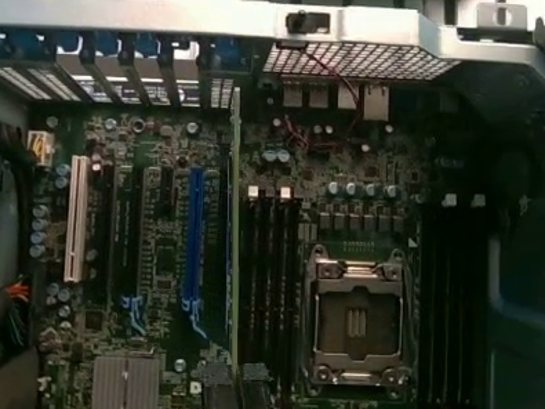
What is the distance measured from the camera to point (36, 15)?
0.739 feet

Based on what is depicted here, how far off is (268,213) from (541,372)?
0.189m

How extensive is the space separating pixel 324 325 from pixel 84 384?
6.71 inches

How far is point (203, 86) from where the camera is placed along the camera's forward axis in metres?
0.311

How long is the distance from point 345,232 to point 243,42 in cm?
17.2

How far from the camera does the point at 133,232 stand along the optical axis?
1.221 feet

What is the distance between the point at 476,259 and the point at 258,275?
0.506 ft

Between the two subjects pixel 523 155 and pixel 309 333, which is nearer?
pixel 523 155

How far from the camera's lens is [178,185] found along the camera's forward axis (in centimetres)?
38.0

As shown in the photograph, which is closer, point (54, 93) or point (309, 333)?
point (54, 93)

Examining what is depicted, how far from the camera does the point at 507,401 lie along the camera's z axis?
37.9 cm

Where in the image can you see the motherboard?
[141, 290]

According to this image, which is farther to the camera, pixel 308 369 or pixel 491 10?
pixel 308 369

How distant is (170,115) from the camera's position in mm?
381

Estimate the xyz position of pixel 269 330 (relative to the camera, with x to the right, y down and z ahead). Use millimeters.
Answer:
(-3, 87, 383)

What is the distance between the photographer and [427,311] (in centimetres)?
39.7

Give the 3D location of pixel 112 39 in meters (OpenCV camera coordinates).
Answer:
(-0.079, -0.082, 0.258)

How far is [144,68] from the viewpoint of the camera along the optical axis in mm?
283

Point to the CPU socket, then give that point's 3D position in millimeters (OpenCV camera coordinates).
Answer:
(356,318), at (57, 78, 390)

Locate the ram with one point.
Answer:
(236, 248)
